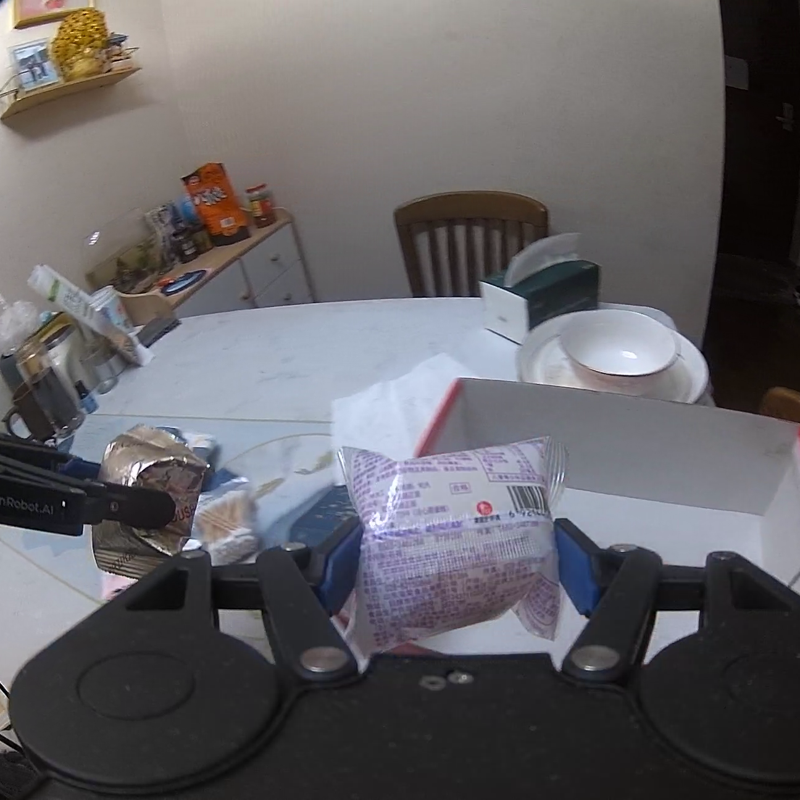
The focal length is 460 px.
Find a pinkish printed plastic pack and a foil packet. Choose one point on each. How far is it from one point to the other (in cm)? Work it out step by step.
Pinkish printed plastic pack: pixel (459, 528), depth ≈ 12.2 cm
Foil packet: pixel (144, 455), depth ≈ 20.0 cm
Difference across the image ≈ 16.7 cm
Depth difference = 20.0 − 12.2 = 7.8 cm
Straight-line distance = √(difference across the image² + depth difference²) = √(16.7² + 7.8²) = 18.4 cm
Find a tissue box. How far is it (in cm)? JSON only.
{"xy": [562, 288], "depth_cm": 56.3}
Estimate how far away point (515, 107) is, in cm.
99.8
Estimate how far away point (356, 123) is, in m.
1.083
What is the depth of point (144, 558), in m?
0.192
